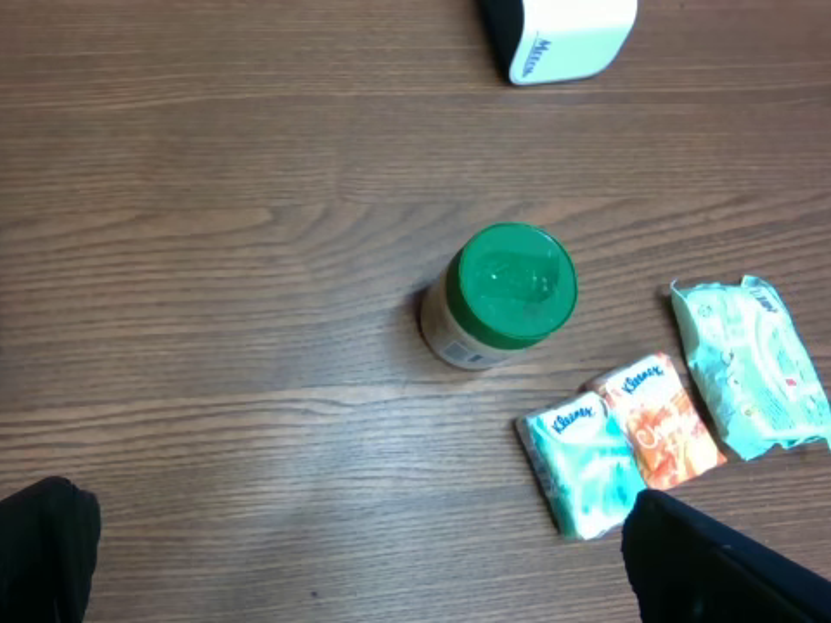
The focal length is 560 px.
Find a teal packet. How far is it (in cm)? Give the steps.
Position in the image: (750, 364)
Endpoints: (719, 285), (783, 446)
Apparent size = √((783 − 719)² + (446 − 285)²) = 173 px
True size ≈ 10.8 cm
Depth = focal length × true size ÷ apparent size = 560 × 10.8 ÷ 173 = 35.0 cm
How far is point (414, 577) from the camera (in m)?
0.32
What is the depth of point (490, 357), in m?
0.32
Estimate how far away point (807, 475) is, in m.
0.37
